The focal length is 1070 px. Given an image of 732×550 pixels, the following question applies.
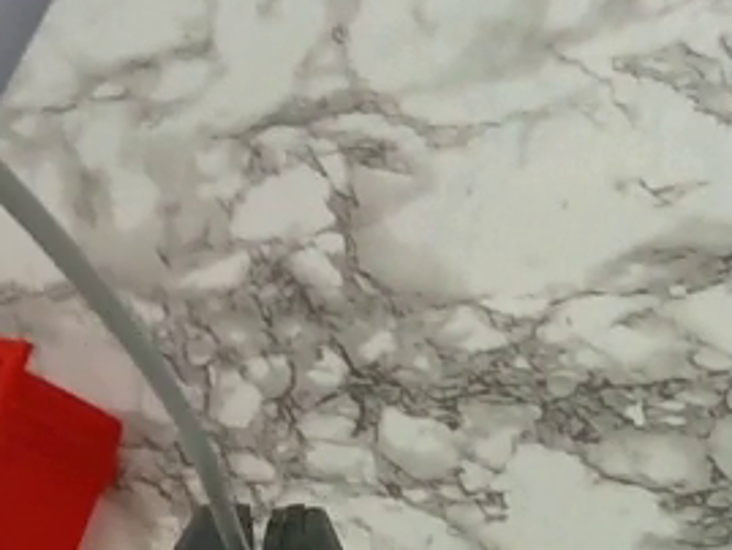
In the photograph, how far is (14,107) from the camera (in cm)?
65.9

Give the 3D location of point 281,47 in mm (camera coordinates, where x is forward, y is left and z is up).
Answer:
(554, 43, 114)

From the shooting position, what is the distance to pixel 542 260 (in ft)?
1.364

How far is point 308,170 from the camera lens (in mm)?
502

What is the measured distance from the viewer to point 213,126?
1.812ft

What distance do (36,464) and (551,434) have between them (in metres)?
0.213

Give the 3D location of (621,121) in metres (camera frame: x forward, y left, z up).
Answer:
(0.428, -0.099, 0.059)

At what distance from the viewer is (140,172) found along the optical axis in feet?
1.862

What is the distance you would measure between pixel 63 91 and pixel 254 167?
18.1 cm

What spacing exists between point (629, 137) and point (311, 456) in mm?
175

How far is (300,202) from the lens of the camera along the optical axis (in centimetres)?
49.6

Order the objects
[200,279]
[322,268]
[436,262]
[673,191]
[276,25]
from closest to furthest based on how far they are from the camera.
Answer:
[673,191] < [436,262] < [322,268] < [200,279] < [276,25]

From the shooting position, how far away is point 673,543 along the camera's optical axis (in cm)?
33.9

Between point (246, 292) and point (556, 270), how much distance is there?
148 mm

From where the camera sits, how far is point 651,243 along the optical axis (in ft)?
1.297

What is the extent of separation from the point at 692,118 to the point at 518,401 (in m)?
0.125

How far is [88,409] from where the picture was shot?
0.463 m

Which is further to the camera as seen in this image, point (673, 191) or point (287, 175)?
point (287, 175)

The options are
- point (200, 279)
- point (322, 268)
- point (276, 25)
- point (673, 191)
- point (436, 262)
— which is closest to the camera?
point (673, 191)

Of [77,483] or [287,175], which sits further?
[287,175]

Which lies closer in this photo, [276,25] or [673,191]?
[673,191]

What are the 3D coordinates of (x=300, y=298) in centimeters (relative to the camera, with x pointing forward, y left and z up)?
(46.9, 2.9, -1.1)
